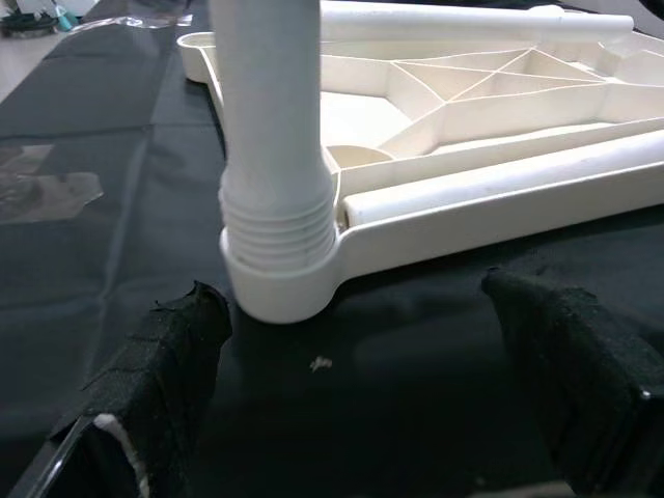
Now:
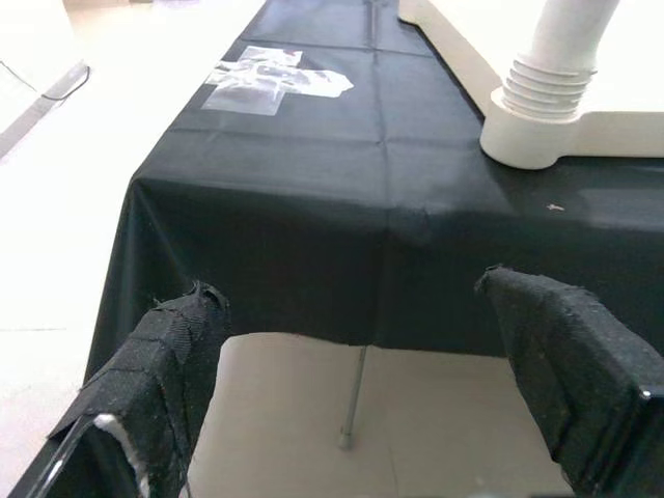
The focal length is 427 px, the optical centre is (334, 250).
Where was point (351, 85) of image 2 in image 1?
[100, 193]
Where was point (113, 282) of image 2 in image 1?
out of view
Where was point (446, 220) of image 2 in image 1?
hidden
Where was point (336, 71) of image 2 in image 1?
[88, 171]
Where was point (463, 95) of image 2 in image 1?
hidden
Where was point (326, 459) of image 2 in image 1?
out of view
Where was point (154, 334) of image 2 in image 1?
on the gripper
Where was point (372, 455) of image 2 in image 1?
out of view
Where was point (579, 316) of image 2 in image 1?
on the gripper
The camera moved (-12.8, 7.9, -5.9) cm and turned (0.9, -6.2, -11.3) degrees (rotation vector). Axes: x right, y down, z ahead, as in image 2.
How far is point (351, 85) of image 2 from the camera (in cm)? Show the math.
Same point in image 1: (100, 193)
Lens distortion: small
With the camera's turn undone = (100, 193) rotated by (-0.9, 6.2, 11.3) degrees = (171, 164)
Shift in x = 171 − 351 = -180 px
Pixels from centre = 171 − 334 = -163 px
Depth = (focal length × move right − pixels from centre × move ahead) ÷ shift = (427 × (-12.8) − (-163) × (-5.9)) ÷ (-180) = (-5465.6 − 961.7) ÷ (-180) = -6427.3 ÷ (-180) = 35.7 cm
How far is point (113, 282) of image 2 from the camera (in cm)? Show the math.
Same point in image 1: out of view, so can't triangulate
Depth by eye ≈ 25.1 cm
